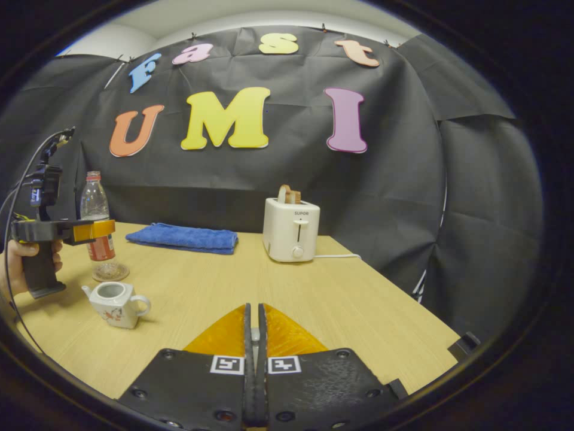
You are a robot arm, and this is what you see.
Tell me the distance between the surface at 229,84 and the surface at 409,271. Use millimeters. roughly 1233 millimeters
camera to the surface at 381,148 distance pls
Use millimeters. Around 689 millimeters.
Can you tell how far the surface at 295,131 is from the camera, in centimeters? Roughly 69.0 centimeters from the viewpoint.
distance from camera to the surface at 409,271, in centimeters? That's 77.0 centimeters.
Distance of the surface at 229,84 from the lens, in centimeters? Depth: 65.5 centimeters.
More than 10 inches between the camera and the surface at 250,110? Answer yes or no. Yes.
